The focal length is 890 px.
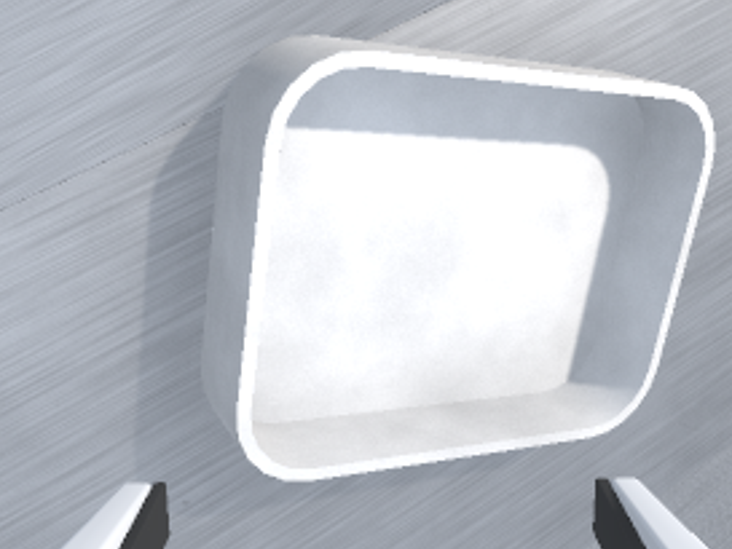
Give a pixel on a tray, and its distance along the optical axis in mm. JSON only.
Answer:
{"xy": [441, 253], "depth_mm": 284}

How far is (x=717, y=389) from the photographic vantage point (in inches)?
15.02

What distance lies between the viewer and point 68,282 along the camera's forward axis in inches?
9.24

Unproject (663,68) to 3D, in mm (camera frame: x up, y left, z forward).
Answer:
(71, -102, 305)

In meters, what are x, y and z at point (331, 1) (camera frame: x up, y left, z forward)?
(0.073, 0.009, 0.243)

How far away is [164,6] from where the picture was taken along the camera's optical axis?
22.3cm

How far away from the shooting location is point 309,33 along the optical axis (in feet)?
0.797

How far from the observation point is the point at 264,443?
0.845ft

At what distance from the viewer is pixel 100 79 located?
22.2 cm

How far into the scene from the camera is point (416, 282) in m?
0.283

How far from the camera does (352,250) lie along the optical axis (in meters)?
0.268
